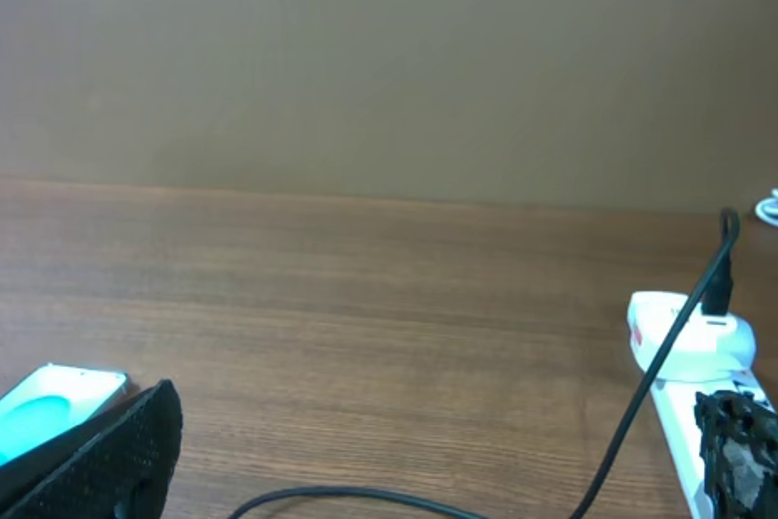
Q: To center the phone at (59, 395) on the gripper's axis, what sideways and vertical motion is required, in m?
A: left by 0.244 and down by 0.173
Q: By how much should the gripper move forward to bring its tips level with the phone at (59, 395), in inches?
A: 7.4
